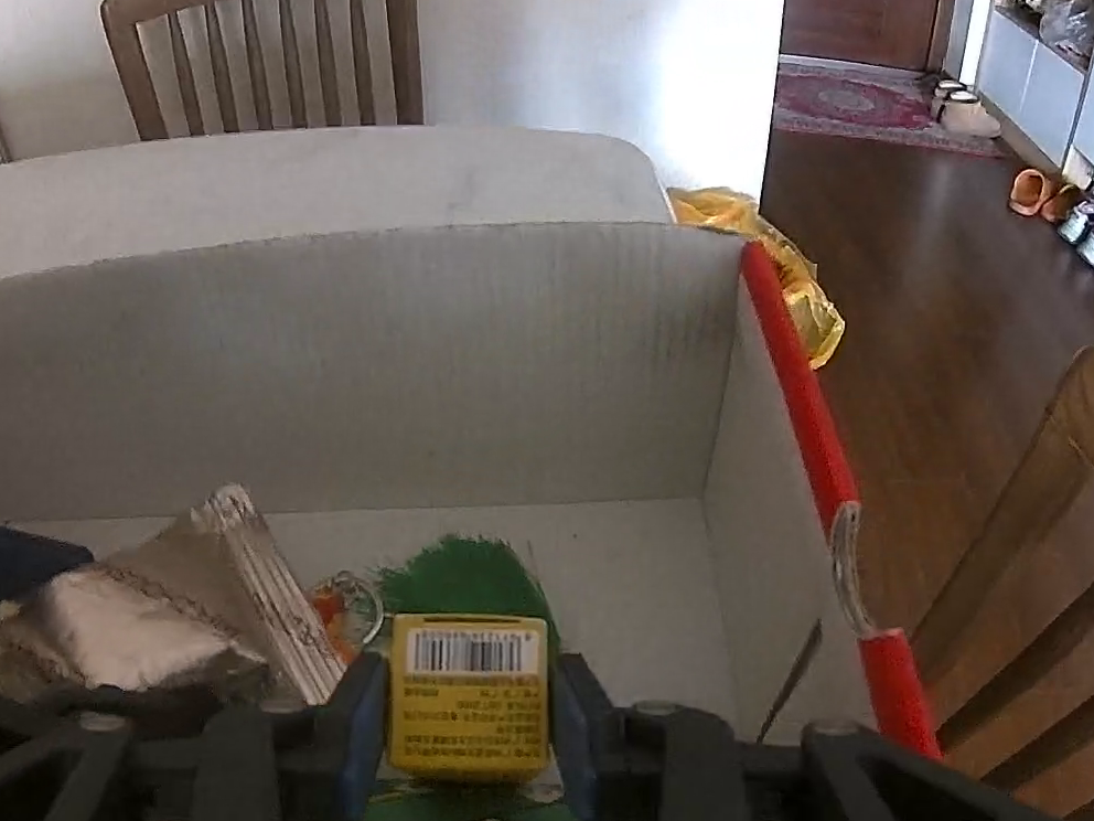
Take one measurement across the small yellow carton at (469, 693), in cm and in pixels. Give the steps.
True span ≈ 2.9 cm
Edges: (468, 781), (470, 613)
Span in pixels = √((470 − 468)² + (781 − 613)²) = 168 px
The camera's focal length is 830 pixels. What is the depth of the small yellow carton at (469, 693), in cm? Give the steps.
Distance from the camera = focal length × true span ÷ span in pixels = 830 × 2.9 ÷ 168 = 14.3 cm
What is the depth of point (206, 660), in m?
0.181
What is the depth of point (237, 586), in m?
0.214
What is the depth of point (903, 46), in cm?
226.8
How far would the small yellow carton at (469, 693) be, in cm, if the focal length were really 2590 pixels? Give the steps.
Distance from the camera = focal length × true span ÷ span in pixels = 2590 × 2.9 ÷ 168 = 44.7 cm
